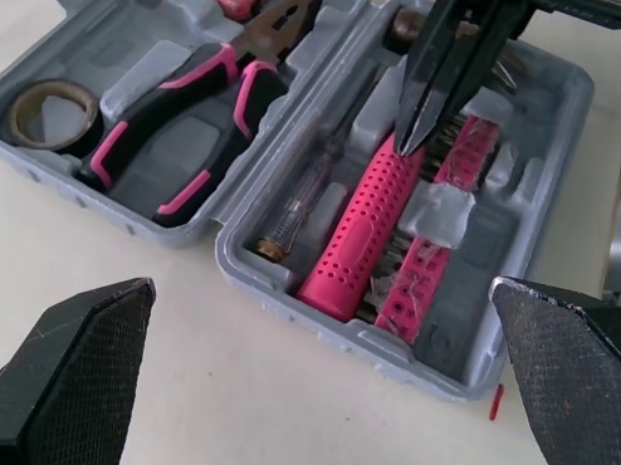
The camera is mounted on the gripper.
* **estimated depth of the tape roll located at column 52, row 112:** 225 mm
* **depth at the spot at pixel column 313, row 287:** 195 mm
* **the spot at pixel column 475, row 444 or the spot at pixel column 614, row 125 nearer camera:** the spot at pixel column 475, row 444
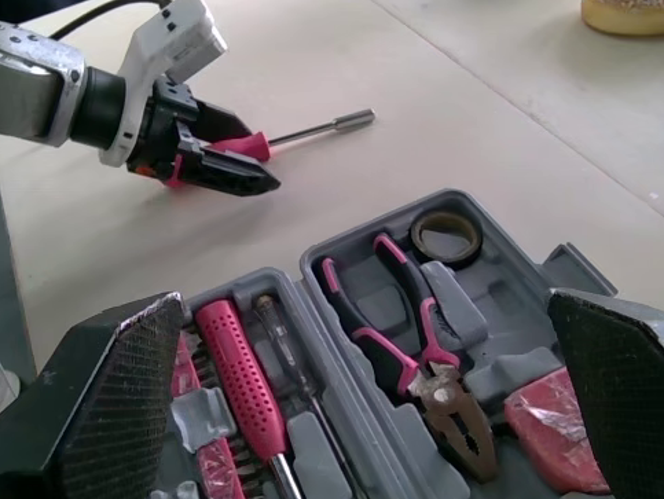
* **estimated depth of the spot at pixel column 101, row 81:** 330 mm
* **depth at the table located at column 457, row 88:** 449 mm
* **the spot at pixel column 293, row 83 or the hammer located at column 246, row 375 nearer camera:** the hammer located at column 246, row 375
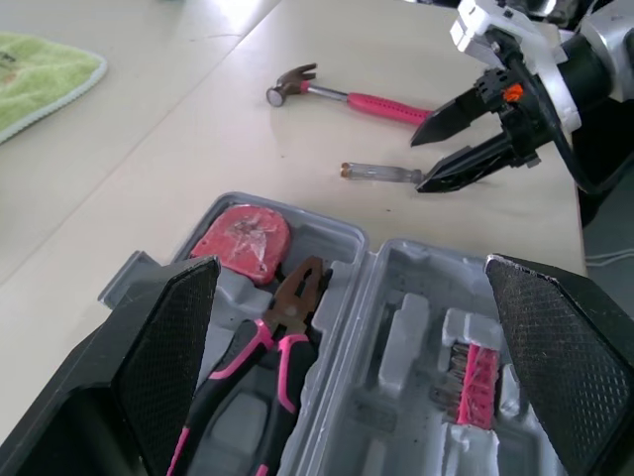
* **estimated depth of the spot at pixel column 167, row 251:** 287 mm
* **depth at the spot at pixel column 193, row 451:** 199 mm
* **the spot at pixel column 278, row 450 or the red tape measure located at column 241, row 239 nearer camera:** the spot at pixel column 278, row 450
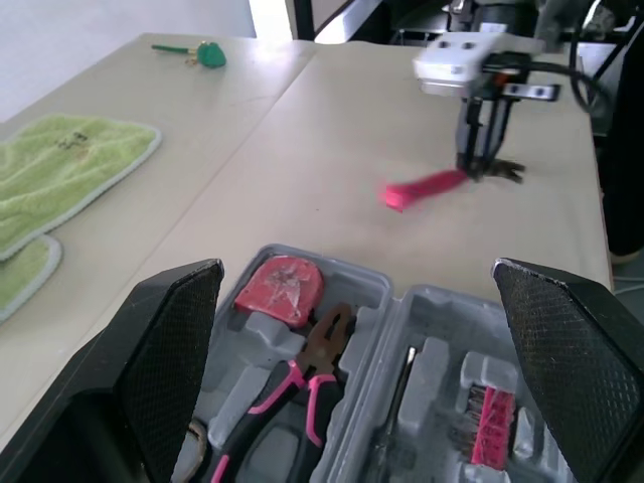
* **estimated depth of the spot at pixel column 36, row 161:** 477 mm
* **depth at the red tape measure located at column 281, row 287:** 309 mm
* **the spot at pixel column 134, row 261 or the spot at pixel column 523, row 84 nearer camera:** the spot at pixel column 523, row 84
